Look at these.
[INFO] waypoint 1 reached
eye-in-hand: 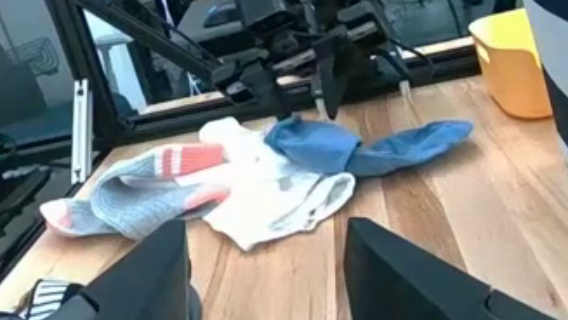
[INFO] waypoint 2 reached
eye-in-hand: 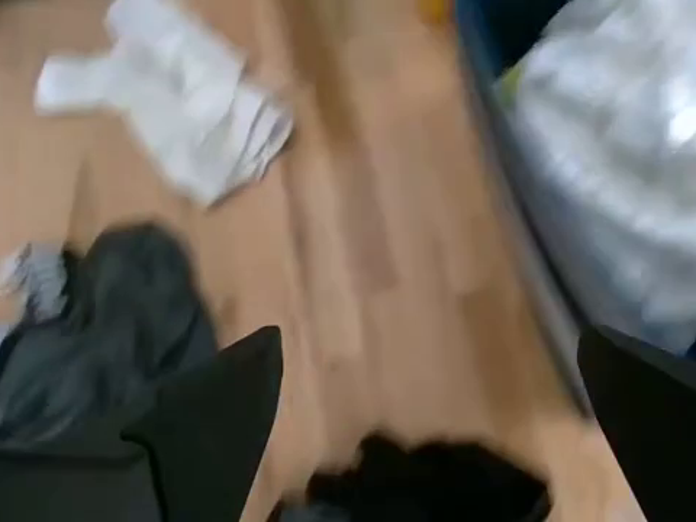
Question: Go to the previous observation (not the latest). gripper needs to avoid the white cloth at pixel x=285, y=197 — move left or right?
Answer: left

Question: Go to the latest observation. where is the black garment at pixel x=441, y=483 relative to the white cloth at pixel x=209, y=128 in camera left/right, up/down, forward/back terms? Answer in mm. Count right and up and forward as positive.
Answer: (210, -289, -99)

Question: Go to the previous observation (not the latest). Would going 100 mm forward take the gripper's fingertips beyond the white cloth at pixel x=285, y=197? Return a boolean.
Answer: False

